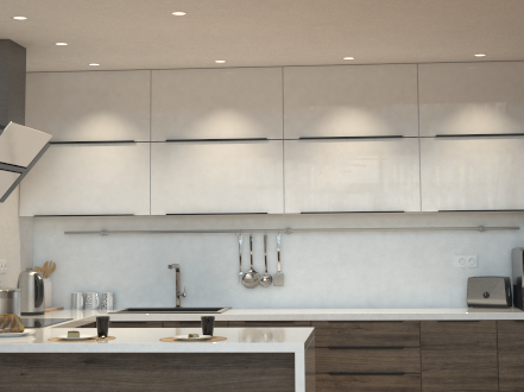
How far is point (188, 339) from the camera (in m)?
4.724
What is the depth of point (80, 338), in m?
4.797
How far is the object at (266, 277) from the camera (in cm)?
692.7
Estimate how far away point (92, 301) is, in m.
6.905
